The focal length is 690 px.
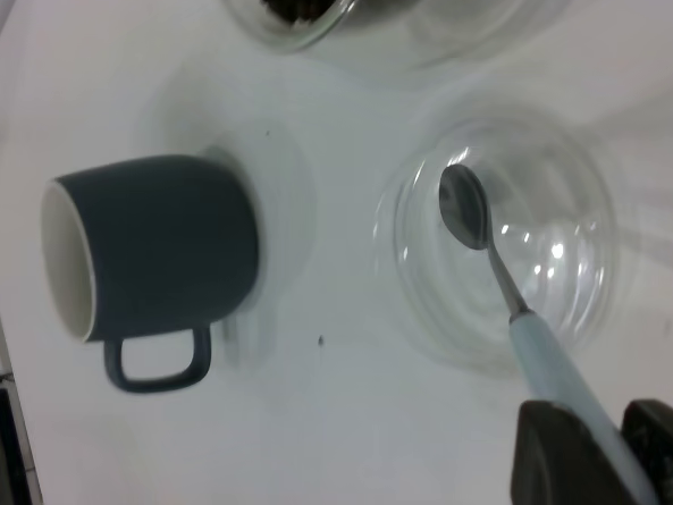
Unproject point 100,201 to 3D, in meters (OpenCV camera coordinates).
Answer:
(-0.107, -0.023, 0.312)

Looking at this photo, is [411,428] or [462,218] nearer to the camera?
[462,218]

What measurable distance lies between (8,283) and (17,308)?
0.035 metres

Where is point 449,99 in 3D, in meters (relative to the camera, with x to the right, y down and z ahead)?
(0.040, -0.054, 0.245)

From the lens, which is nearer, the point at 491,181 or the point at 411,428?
the point at 491,181

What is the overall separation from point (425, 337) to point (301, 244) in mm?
85

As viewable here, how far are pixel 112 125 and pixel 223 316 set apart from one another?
0.626ft

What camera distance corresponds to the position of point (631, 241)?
20.2cm

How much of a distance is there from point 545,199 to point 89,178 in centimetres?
21.1

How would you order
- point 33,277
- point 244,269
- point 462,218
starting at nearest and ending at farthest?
point 462,218, point 244,269, point 33,277

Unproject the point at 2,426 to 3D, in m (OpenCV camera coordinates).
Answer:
(-0.598, 0.312, 1.232)

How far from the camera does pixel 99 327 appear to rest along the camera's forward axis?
0.316m

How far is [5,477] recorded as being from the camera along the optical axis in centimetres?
123.1

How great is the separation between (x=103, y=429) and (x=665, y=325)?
0.523 m

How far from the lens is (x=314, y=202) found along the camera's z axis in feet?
1.032

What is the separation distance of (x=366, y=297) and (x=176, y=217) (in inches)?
3.95

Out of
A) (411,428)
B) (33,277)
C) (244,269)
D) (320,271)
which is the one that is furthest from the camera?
(33,277)

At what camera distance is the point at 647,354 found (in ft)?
0.665

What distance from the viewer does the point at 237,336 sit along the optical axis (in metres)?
0.390

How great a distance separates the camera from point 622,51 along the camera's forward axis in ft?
0.643

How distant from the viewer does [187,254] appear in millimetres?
328

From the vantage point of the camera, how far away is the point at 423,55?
0.825ft

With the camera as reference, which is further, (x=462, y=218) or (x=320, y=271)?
(x=320, y=271)
